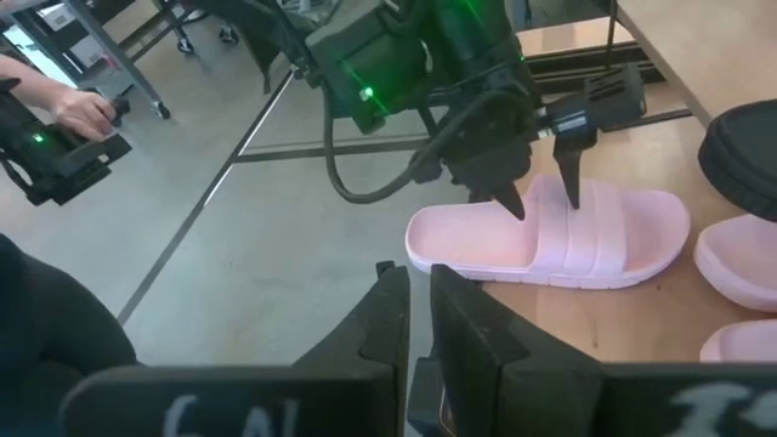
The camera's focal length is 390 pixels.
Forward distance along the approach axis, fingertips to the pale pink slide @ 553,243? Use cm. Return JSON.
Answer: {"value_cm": 21.2}
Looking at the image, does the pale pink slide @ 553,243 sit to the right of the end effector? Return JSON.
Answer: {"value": true}
